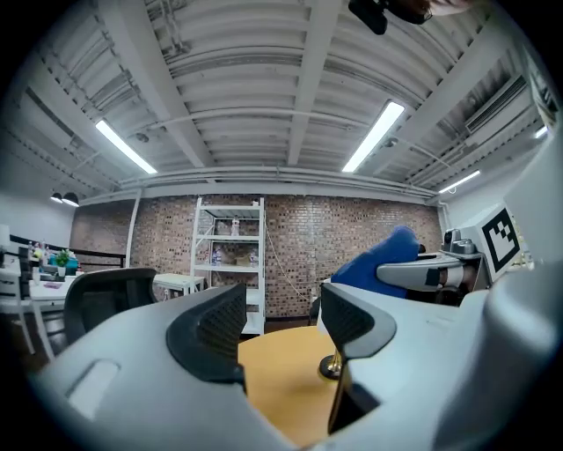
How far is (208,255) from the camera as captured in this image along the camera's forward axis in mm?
2054

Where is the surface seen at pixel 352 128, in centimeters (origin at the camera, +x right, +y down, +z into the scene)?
(96.4, -132.0, 150.7)

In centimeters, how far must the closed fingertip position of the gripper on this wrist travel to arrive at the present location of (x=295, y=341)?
73.1

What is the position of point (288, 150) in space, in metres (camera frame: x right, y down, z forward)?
(0.088, -1.128, 1.923)

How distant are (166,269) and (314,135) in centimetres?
344.3

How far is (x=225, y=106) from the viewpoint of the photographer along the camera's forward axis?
4.147 ft

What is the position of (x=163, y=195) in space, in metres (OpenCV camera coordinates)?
(-2.588, -0.570, 2.260)

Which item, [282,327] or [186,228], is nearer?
[282,327]

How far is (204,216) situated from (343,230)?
106.30 inches

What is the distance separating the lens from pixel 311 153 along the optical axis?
2.099 metres

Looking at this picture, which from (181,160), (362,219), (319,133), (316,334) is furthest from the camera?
(362,219)

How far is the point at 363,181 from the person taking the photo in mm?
2372

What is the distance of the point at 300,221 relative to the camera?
247.5cm

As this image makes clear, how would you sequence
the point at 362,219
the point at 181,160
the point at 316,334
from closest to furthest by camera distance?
the point at 316,334 < the point at 181,160 < the point at 362,219

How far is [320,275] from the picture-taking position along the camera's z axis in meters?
2.250

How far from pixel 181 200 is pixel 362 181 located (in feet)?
12.135

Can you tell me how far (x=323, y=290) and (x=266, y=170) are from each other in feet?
7.431

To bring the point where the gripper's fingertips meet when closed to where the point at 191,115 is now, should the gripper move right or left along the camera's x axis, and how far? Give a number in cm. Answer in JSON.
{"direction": "left", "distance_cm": 103.2}

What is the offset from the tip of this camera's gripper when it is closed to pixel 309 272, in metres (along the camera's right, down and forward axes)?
(0.450, 0.837, 2.135)

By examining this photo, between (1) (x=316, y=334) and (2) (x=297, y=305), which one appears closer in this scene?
(1) (x=316, y=334)

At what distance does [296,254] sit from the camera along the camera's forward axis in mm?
2313

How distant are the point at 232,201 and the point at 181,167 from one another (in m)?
1.337

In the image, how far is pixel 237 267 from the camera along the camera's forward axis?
162.7cm

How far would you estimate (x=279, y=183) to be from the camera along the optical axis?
2585mm

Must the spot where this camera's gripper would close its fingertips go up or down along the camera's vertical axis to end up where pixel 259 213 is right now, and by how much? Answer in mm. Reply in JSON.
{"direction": "up", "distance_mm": 191}

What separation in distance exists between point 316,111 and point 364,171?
1.694 metres

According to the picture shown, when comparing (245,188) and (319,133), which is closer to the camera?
(319,133)
